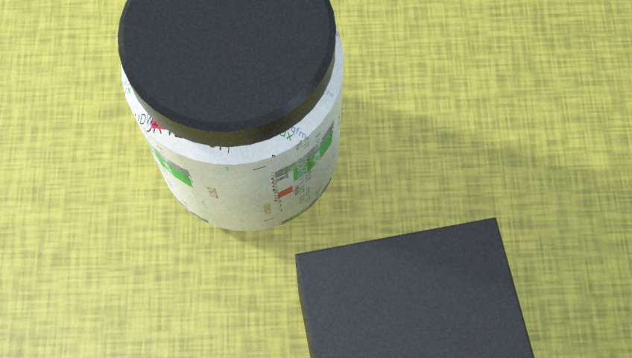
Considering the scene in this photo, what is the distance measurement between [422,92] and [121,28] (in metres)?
0.14

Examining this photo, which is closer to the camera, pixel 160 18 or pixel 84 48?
pixel 160 18

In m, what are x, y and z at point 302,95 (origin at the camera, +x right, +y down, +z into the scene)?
(-0.004, -0.024, 0.243)

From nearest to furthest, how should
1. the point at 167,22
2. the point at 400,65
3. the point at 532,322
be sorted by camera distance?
the point at 167,22, the point at 532,322, the point at 400,65

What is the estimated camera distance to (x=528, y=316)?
31.5 cm

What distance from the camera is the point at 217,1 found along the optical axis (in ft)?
0.83

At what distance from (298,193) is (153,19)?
82 mm

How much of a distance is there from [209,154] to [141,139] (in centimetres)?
9.2

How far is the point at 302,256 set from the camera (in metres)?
0.26

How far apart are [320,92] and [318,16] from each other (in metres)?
0.02

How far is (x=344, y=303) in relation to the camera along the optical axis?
0.850 feet

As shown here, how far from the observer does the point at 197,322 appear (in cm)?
31.4

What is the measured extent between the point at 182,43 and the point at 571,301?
17.1cm

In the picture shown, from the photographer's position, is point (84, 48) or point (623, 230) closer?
point (623, 230)

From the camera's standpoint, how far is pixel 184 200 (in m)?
0.31

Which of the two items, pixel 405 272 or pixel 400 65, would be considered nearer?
pixel 405 272

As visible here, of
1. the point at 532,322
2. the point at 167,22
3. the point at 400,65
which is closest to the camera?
the point at 167,22

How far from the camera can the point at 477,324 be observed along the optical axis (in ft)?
0.84

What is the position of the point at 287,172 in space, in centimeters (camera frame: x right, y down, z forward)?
(-0.9, -0.2, 27.5)

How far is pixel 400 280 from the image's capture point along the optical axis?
10.30 inches

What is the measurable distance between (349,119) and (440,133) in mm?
36

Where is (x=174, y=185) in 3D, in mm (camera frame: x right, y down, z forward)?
(-49, 2, 300)

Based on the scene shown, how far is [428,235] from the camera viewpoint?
0.27 meters
